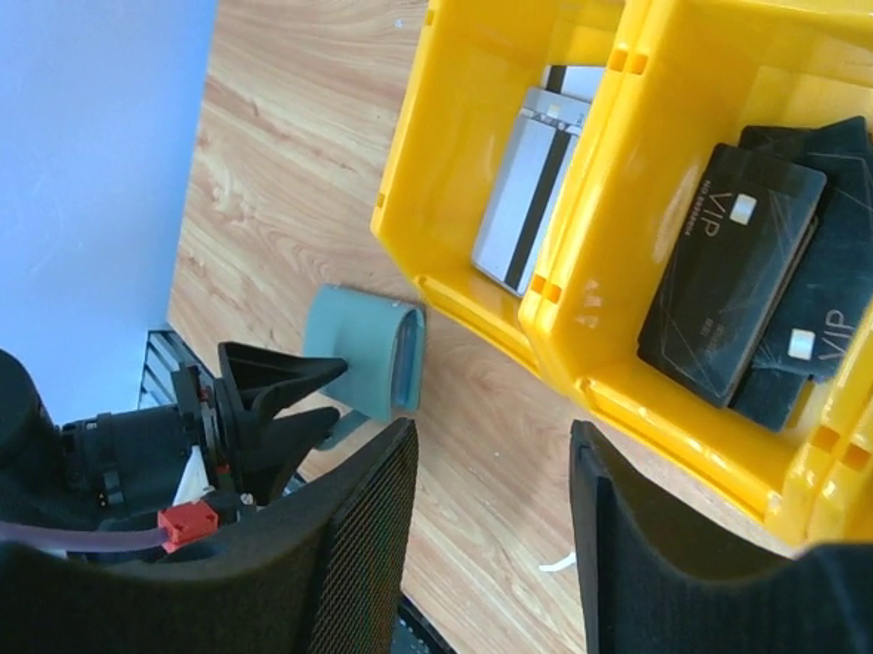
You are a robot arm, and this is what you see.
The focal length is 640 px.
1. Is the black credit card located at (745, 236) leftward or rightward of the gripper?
Right for the black credit card located at (745, 236).
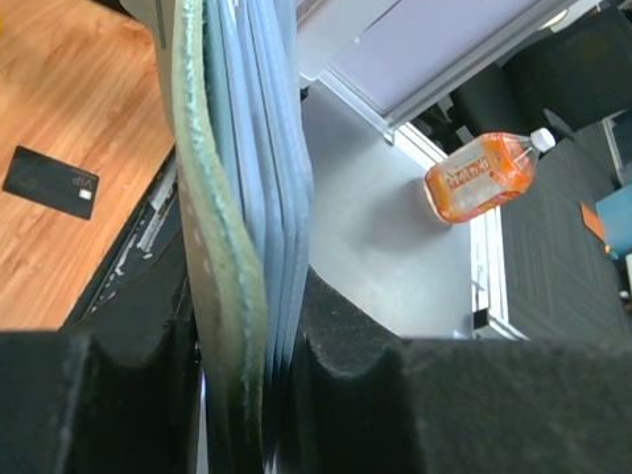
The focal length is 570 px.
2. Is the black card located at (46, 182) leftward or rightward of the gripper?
Left for the black card located at (46, 182).
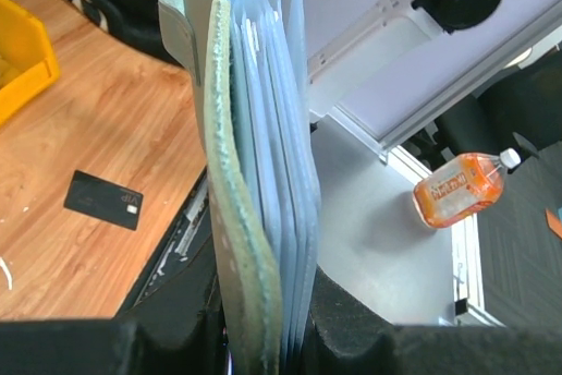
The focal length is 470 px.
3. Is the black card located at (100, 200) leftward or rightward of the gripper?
Left for the black card located at (100, 200).
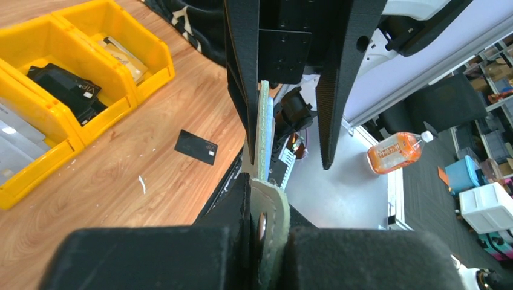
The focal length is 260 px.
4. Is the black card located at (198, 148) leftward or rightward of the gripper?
Left for the black card located at (198, 148).
